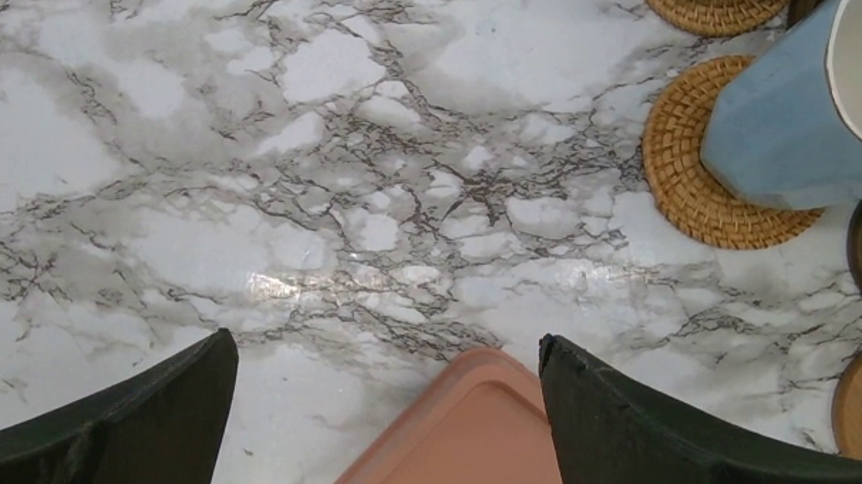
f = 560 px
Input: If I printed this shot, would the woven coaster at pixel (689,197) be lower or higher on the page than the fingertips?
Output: Higher
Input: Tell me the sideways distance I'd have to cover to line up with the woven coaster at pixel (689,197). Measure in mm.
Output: 157 mm right
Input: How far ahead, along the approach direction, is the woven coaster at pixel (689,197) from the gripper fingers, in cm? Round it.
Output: 14 cm
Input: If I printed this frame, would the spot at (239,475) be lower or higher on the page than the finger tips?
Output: Lower
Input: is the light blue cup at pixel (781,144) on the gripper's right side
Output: Yep
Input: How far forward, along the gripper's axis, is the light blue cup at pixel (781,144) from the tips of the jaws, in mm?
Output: 103 mm
